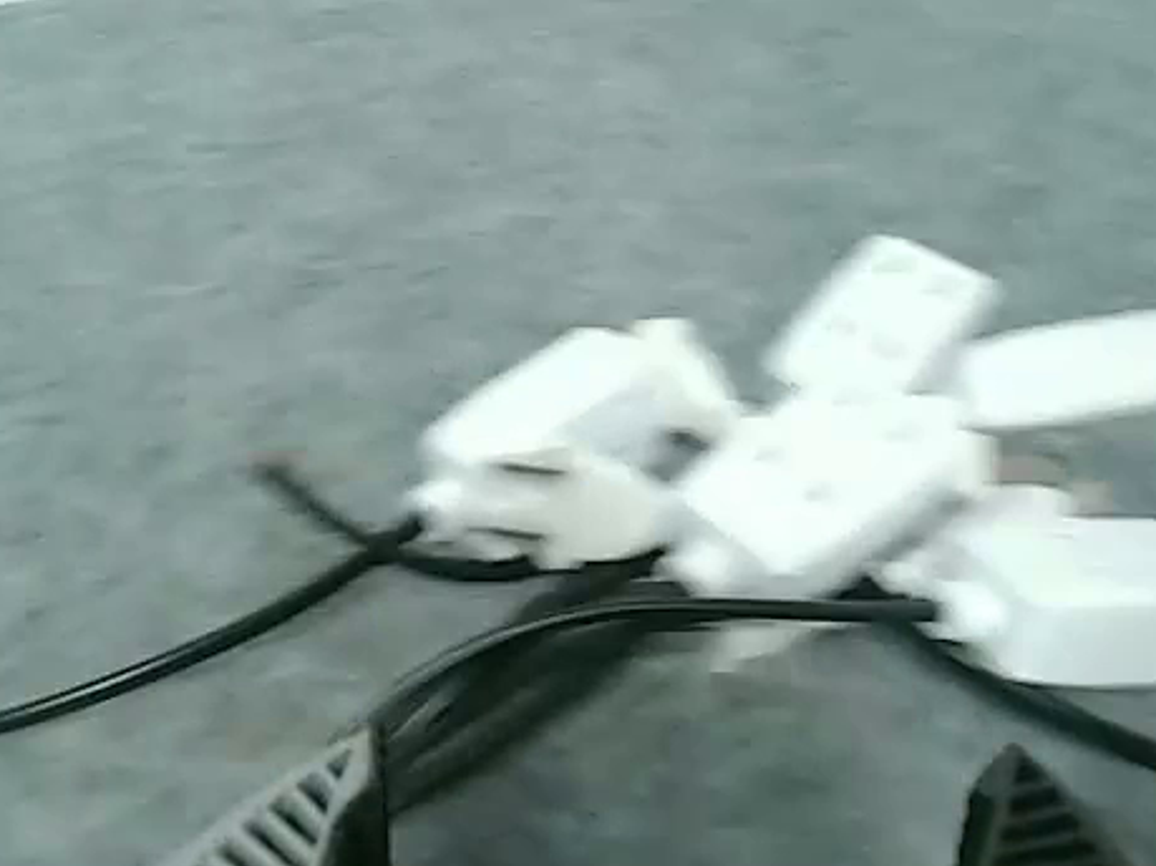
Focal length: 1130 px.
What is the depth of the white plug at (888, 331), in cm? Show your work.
Actual span: about 2.9 cm
Edge pixels: (822, 285), (946, 371)
Apparent span = sqrt((946 - 822)^2 + (371 - 285)^2) = 151 px
Depth = focal length * actual span / apparent span = 1130 * 2.9 / 151 = 21.7 cm
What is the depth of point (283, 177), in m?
0.268
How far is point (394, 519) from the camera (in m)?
0.213
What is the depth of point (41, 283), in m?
0.251
